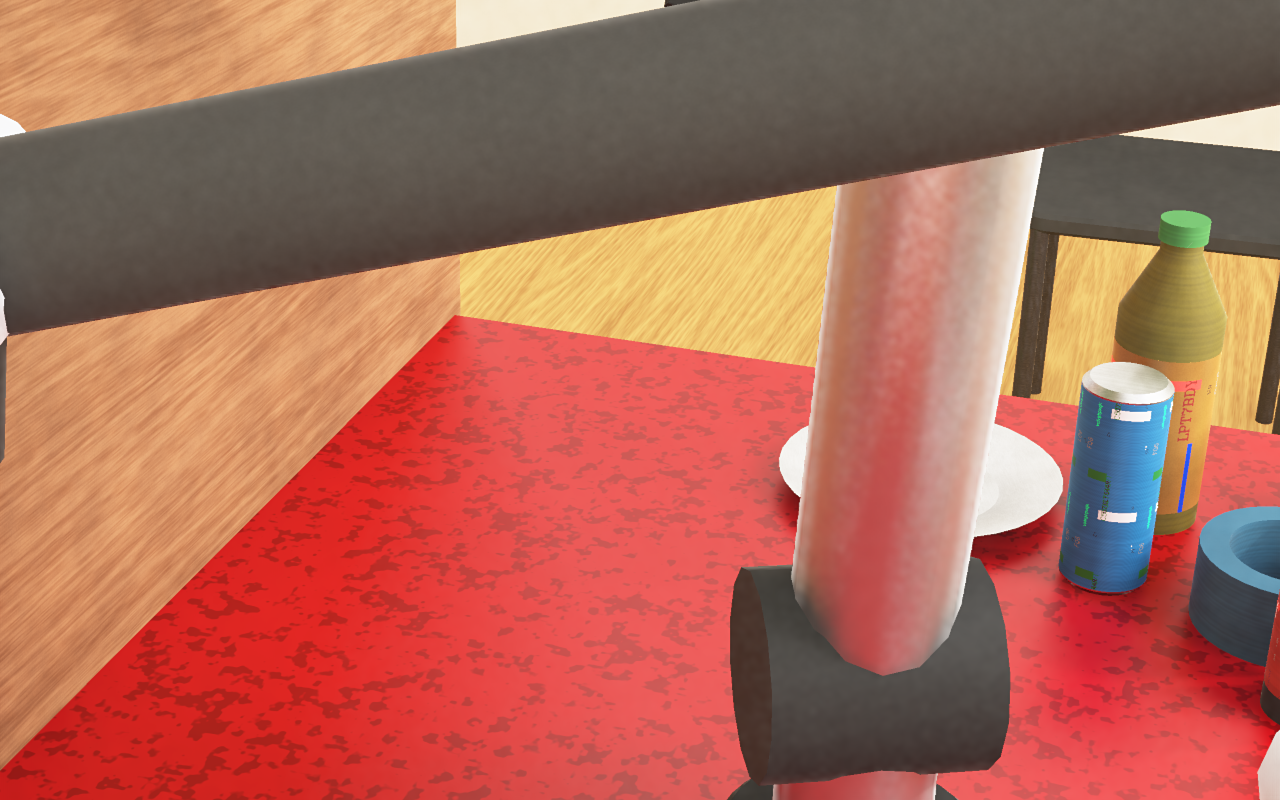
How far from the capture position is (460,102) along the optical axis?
0.607m

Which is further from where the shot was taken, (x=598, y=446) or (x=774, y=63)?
(x=598, y=446)

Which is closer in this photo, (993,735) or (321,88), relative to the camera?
(321,88)

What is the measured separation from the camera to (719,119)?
597 mm

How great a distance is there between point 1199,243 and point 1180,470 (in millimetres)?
146

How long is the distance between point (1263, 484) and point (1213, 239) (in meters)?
1.625

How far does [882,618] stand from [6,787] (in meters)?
0.471

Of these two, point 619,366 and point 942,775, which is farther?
point 619,366

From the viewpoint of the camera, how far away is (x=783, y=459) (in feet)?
4.491

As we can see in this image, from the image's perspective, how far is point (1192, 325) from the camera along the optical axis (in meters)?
1.260

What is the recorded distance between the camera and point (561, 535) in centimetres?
130.2

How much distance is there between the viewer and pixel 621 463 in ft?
4.568

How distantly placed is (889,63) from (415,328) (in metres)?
0.977

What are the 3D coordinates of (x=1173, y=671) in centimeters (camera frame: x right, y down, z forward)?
(30.2, 15.4, 117.7)

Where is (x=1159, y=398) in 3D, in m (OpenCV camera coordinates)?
(0.298, -0.001, 1.195)

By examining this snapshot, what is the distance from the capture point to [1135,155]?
3.238 meters

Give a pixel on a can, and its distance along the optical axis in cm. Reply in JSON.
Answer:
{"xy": [1115, 477], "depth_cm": 121.3}

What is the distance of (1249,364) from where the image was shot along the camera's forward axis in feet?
11.994
